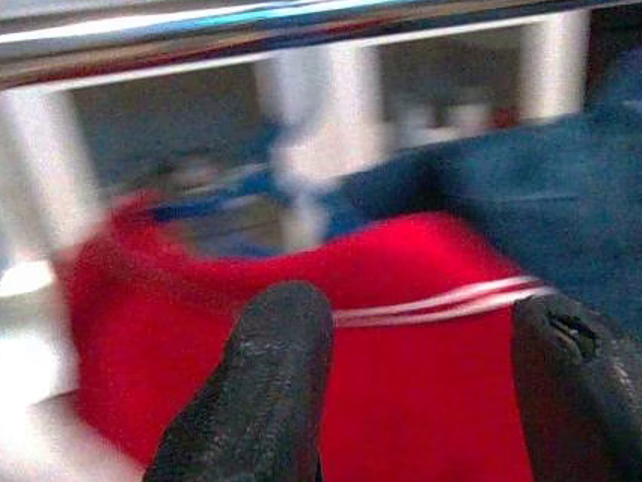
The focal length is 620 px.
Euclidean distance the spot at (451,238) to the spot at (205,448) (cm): 15.6
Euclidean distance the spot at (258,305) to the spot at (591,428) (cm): 4.6
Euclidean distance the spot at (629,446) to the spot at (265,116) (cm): 86.9
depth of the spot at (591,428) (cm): 6.4
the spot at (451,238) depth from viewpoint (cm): 20.6
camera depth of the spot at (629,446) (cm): 5.9
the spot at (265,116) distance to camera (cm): 89.8
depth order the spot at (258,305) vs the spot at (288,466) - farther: spot at (258,305)
